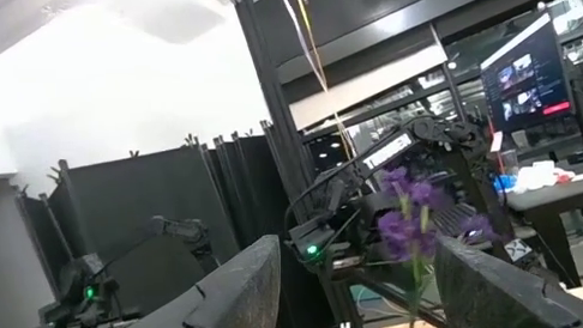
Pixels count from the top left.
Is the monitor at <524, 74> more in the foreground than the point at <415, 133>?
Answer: no
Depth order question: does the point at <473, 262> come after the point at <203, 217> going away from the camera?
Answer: no
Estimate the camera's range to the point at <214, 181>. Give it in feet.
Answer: 9.3 feet
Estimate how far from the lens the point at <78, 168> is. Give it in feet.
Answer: 7.5 feet
